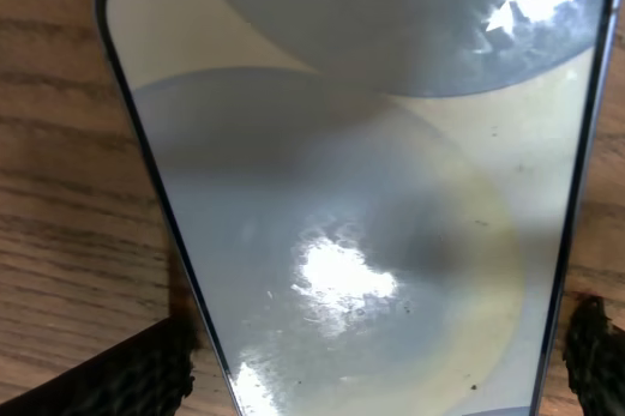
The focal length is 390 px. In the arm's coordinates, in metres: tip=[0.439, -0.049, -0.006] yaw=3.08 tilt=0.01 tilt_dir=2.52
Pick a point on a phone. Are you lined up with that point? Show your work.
Phone: pixel (364, 115)
Where the gripper would land: (363, 338)
Gap right in the image ≈ 0.000 m
Gap up in the image ≈ 0.055 m
Image right, in the arm's axes = (cos(yaw), sin(yaw)) = (cos(3.08), sin(3.08)) = (-0.998, 0.062)
Image up, in the arm's axes = (-sin(yaw), cos(yaw)) = (-0.062, -0.998)
Move = gap right * image right + gap up * image up = 0.000 * (-0.998, 0.062) + 0.055 * (-0.062, -0.998) = (-0.003, -0.055) m
New position = tip + move = (0.439, -0.049) + (-0.003, -0.055) = (0.436, -0.104) m
Distance to move = sqrt((-0.003)^2 + (-0.055)^2) = 0.055 m
Lined up (within 0.02 m)? 0.055 >= 0.02, so no
